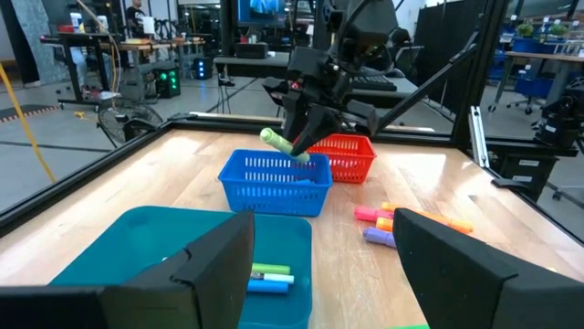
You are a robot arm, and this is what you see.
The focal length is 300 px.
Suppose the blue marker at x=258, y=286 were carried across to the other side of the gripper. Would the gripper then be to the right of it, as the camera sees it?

no

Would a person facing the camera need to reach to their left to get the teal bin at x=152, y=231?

no

